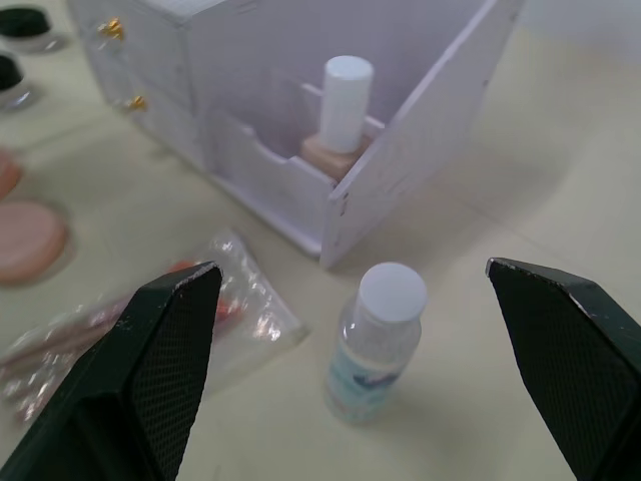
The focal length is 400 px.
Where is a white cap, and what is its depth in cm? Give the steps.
Position in the image: (348, 74)
Edge pixels: (341, 153), (351, 56)
Size in the image = sqrt((351 - 341)**2 + (153 - 56)**2) = 98 px
Actual size ~ 4.9 cm
Depth = focal length * actual size / size in the image = 400 * 4.9 / 98 = 20.0 cm
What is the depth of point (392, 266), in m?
0.135
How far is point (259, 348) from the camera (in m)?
0.225
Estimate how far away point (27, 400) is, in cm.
19.7
